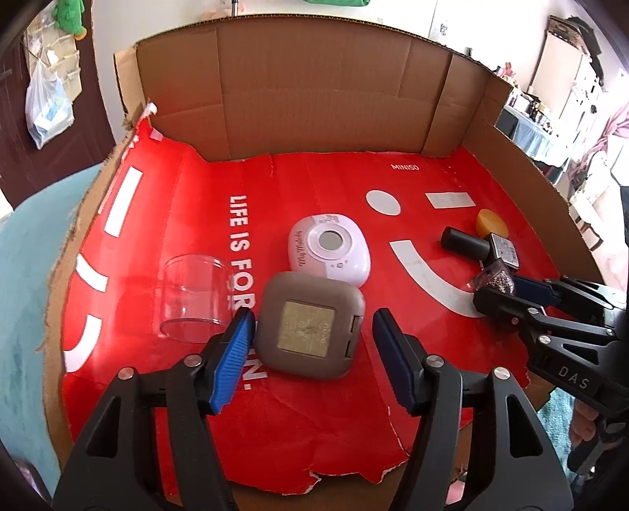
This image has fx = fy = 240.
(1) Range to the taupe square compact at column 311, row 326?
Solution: 4.1 inches
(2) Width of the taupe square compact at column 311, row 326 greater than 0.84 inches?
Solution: yes
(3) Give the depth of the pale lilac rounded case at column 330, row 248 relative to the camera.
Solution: 5.2 inches
